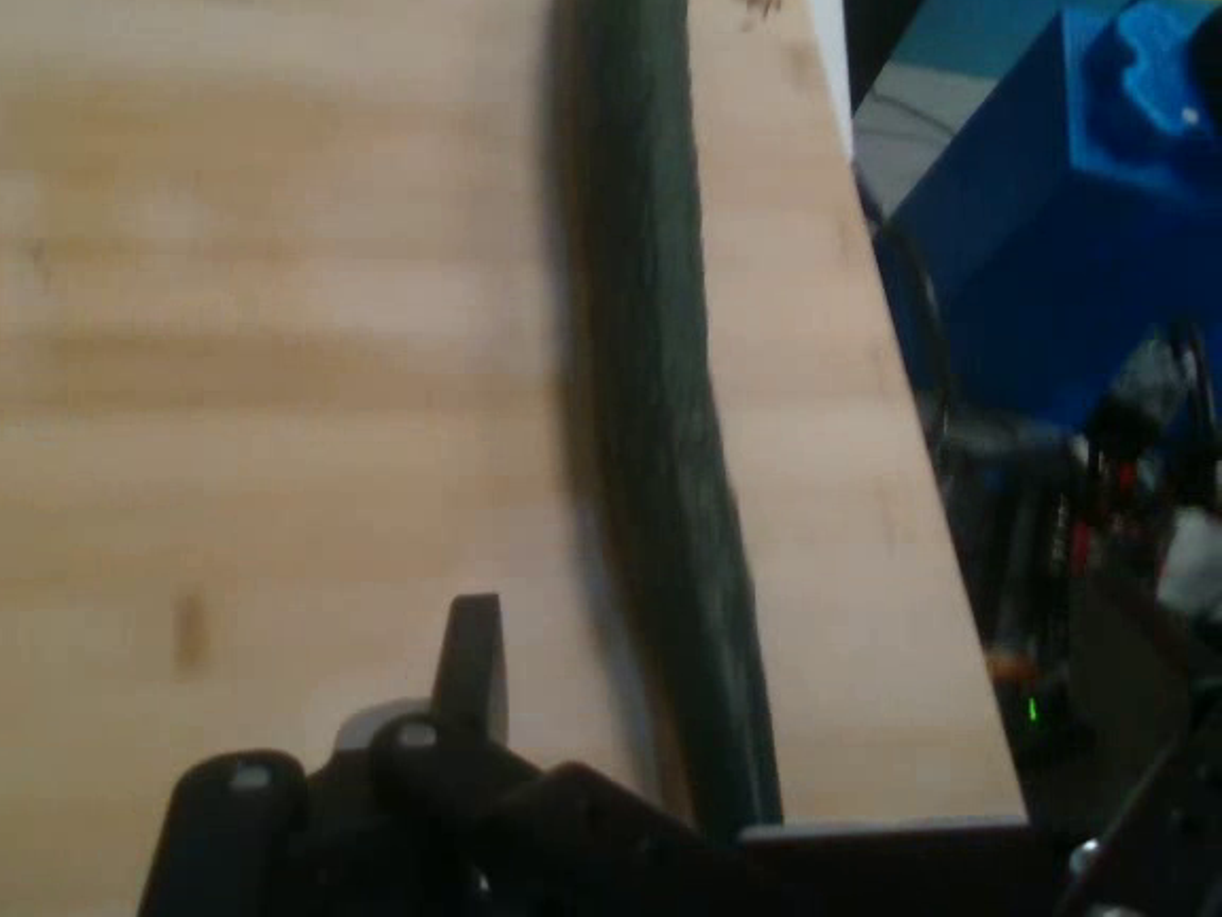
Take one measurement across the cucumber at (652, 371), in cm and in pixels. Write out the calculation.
Actual span ≈ 3.4 cm
Edge pixels: (591, 378), (707, 365)
Span in pixels = √((707 − 591)² + (378 − 365)²) = 117 px
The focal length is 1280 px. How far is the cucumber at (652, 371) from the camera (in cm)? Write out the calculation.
Depth = focal length × actual span ÷ span in pixels = 1280 × 3.4 ÷ 117 = 37.2 cm
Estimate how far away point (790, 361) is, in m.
0.40
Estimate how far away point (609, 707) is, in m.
0.34
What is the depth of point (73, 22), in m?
0.39
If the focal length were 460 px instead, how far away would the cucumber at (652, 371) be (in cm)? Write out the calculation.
Depth = focal length × actual span ÷ span in pixels = 460 × 3.4 ÷ 117 = 13.4 cm
